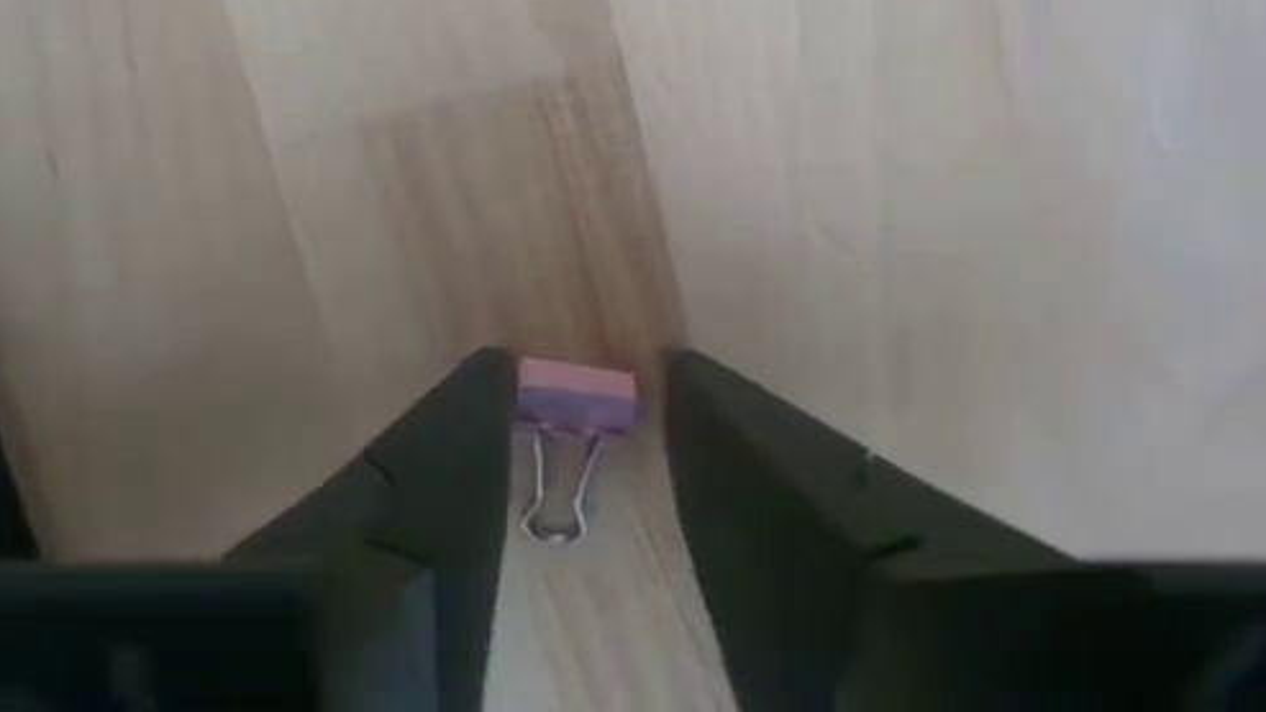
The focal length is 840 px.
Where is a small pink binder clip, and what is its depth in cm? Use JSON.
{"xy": [575, 400], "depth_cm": 10.3}
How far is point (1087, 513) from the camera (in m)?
0.107
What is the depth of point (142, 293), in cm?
10.6
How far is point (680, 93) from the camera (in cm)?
10.2
